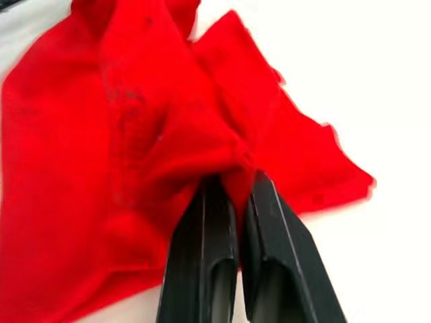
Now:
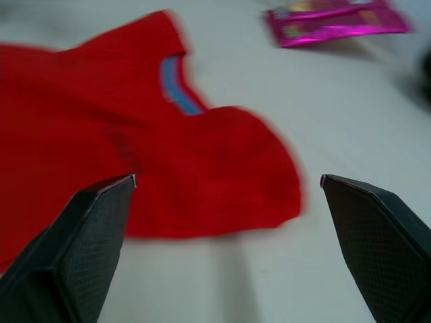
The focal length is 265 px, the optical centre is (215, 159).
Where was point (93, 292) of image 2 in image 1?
on the gripper
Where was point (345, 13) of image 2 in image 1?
out of view
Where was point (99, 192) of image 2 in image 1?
on the gripper
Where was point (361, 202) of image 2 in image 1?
on the gripper
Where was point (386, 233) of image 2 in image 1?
on the gripper
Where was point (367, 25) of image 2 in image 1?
out of view
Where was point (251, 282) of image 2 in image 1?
out of view
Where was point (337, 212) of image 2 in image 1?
on the gripper
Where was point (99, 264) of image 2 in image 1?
on the gripper
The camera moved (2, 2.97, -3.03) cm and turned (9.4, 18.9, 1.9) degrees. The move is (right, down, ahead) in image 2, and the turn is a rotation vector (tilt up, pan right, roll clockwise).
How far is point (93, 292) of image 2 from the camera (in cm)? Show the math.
Same point in image 1: it moves with the camera, so can't triangulate
Estimated depth ≈ 6.5 cm
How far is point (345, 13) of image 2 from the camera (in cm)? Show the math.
Same point in image 1: out of view, so can't triangulate
Estimated depth ≈ 41.6 cm
